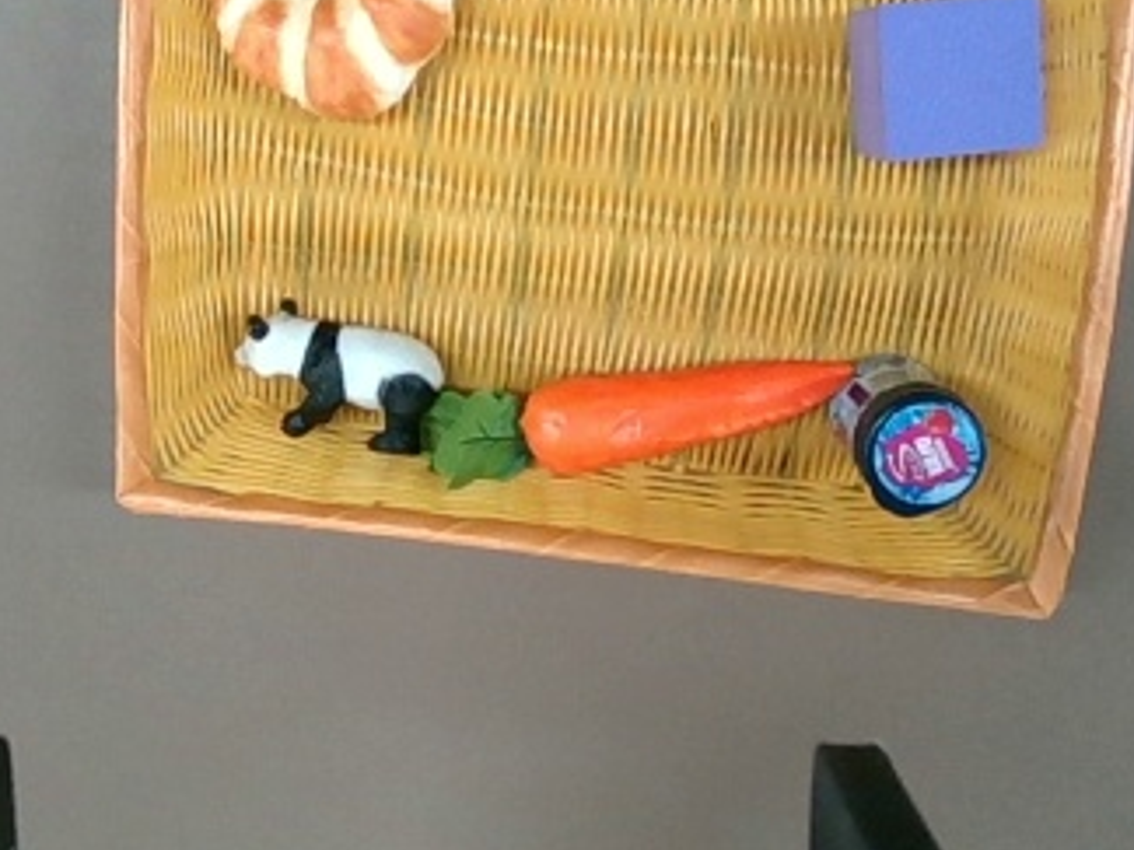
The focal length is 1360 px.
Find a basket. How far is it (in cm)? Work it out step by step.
Pixel: (614, 183)
Edges: (121, 165), (1117, 262)
Size in pixels = √((1117 − 121)² + (262 − 165)²) = 1001 px
Physical size ≈ 40.1 cm
Depth = focal length × physical size ÷ size in pixels = 1360 × 40.1 ÷ 1001 = 54.5 cm
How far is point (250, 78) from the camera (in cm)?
57.7
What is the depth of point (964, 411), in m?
0.525
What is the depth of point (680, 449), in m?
0.592
